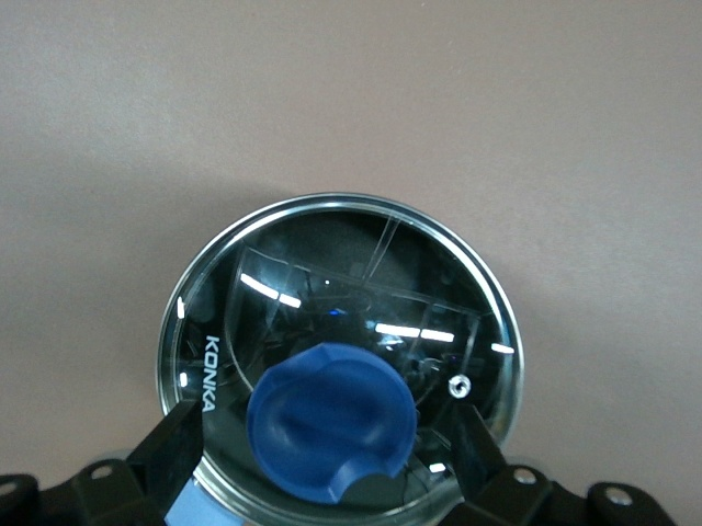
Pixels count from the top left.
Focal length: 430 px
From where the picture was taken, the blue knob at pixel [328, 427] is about 16 cm away.
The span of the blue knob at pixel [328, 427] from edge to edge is 6 cm.
